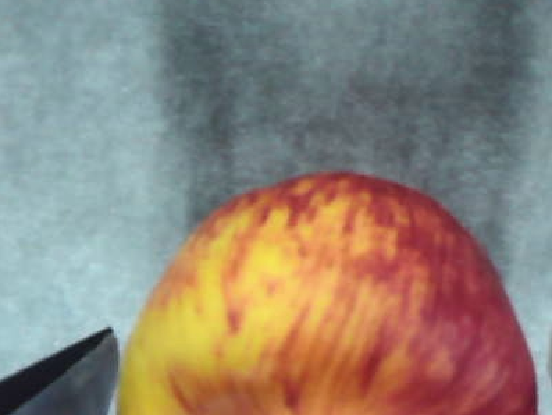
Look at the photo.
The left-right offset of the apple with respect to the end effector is 0.2 cm to the left.
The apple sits 8.5 cm from the camera.
